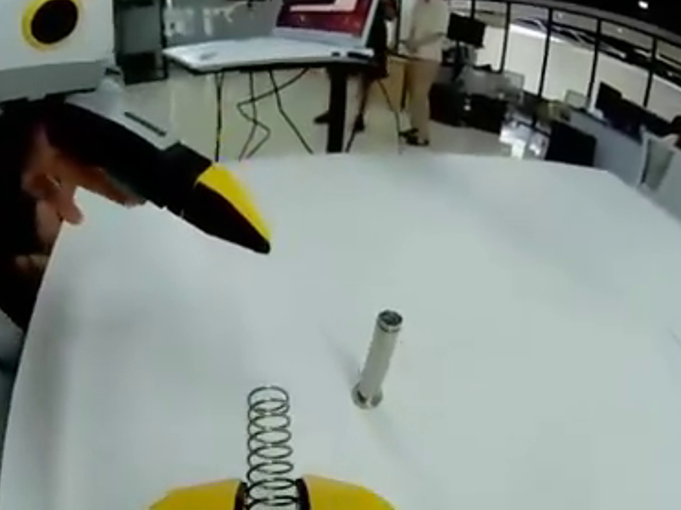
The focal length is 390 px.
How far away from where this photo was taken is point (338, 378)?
0.21m

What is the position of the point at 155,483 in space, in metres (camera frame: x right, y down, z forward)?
(-0.081, 0.103, 0.139)

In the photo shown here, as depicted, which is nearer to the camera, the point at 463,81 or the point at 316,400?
the point at 316,400

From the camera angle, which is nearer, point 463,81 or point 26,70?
point 26,70

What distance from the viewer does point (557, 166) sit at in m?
0.78

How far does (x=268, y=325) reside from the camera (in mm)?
243

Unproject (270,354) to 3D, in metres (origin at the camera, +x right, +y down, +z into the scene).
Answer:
(-0.040, 0.059, 0.221)

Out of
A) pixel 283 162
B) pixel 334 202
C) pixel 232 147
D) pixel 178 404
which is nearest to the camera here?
pixel 178 404

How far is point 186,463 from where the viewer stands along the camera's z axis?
0.15 metres

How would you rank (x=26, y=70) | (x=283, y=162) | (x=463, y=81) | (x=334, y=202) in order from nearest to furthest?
(x=26, y=70)
(x=334, y=202)
(x=283, y=162)
(x=463, y=81)

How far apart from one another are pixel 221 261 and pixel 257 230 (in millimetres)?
128

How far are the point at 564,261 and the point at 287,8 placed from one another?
0.68 m

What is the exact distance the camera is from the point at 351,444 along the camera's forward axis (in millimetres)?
177

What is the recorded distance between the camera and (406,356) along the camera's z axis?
0.769 feet

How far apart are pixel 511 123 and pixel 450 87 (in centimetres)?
101.6

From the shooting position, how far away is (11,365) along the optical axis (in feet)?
0.59

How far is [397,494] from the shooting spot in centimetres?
15.6

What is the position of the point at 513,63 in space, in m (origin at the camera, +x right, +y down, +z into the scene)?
(2.476, -2.661, 4.527)

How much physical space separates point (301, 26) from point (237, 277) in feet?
1.87

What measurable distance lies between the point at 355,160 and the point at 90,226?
36.2cm

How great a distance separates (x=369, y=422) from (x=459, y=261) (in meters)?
0.20

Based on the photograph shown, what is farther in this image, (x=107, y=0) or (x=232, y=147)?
(x=232, y=147)

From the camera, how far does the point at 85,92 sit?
0.16 metres
